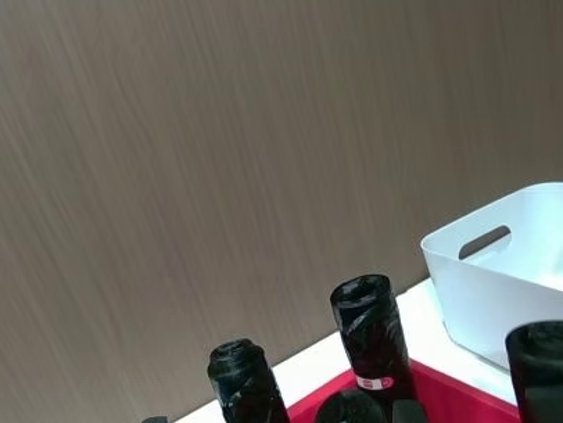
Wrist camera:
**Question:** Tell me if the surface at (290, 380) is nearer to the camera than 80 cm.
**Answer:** Yes

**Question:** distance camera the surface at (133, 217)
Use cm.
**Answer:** Approximately 53.2 cm

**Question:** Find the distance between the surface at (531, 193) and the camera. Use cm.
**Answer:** Approximately 62.4 cm

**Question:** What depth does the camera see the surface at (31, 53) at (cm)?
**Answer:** Approximately 47.3 cm

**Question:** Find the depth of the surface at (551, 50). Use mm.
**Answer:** Approximately 784 mm

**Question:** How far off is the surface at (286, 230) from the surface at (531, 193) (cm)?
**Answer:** Approximately 27.8 cm

